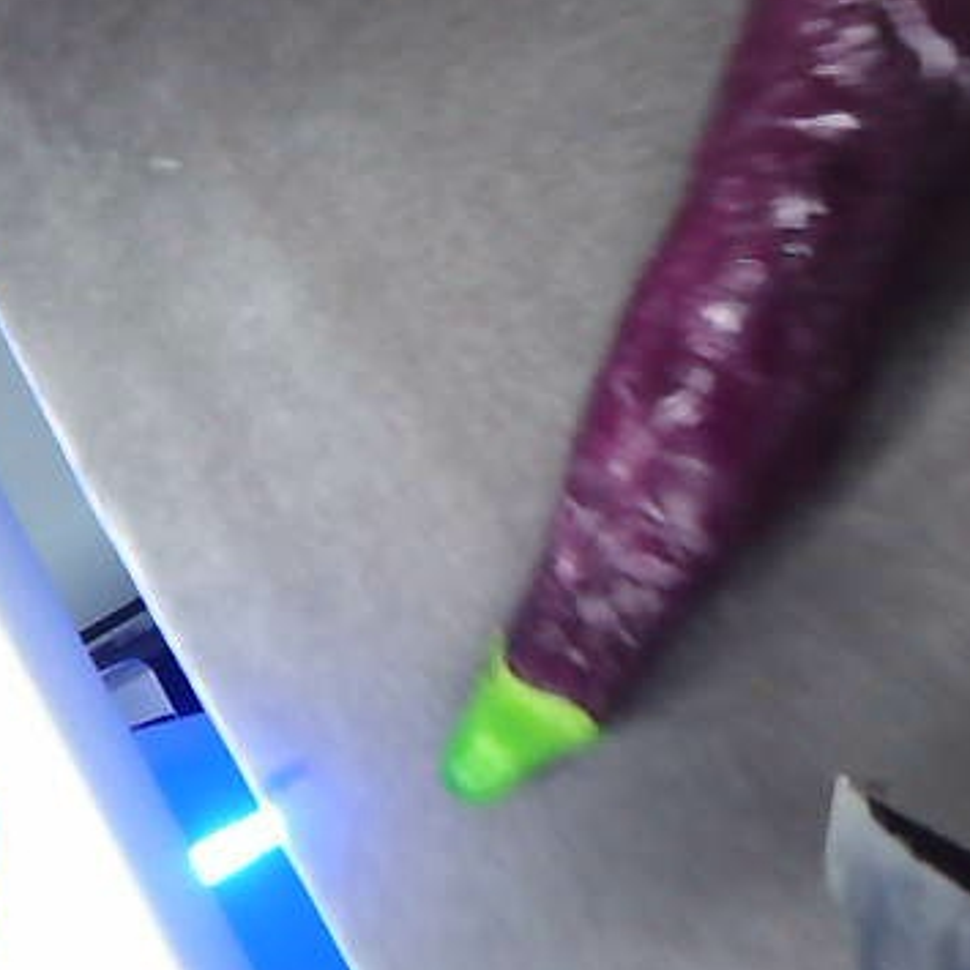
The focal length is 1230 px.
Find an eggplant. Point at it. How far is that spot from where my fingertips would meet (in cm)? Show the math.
Where the fingertips would meet: pixel (421, 823), depth ≈ 13.4 cm
Eggplant: pixel (758, 345), depth ≈ 16.1 cm
Forward = object depth - fingertip depth = 16.1 - 13.4 = 2.7 cm
Right of the fingertips ≈ 4.4 cm
Down from the fingertips ≈ -5.7 cm
Straight-line distance = sqrt(forward^2 + right^2 + down^2) = sqrt(2.7^2 + 4.4^2 + (-5.7)^2) = 7.7 cm
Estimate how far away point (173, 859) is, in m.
0.232
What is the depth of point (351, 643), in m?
0.213
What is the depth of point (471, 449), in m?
0.204
